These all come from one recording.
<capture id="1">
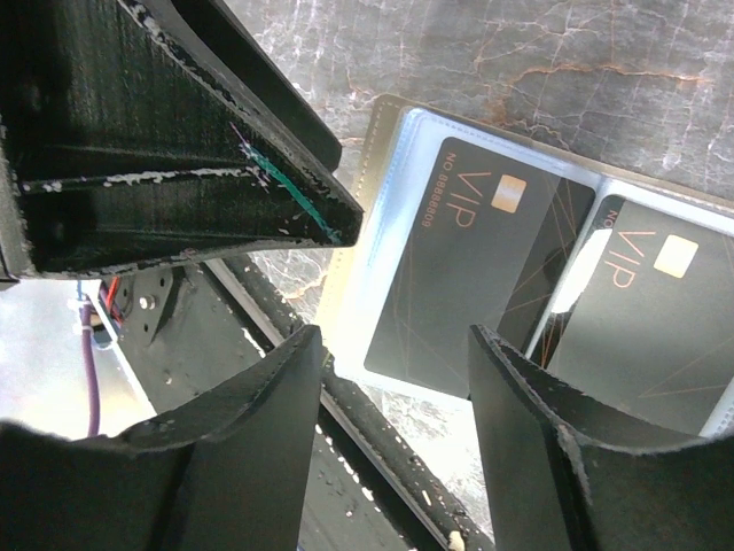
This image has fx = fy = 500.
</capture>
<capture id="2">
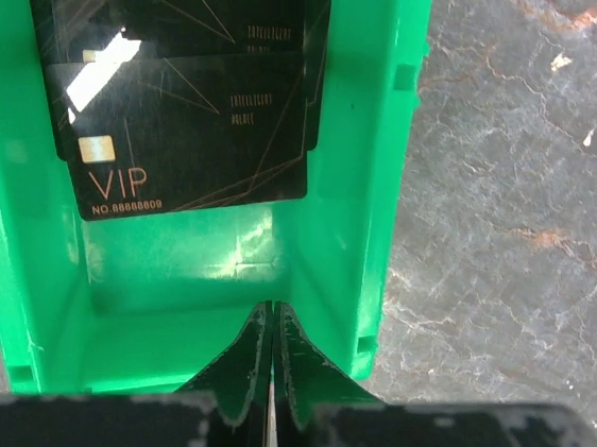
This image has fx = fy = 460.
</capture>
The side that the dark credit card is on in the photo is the left.
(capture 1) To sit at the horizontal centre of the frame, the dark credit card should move left.
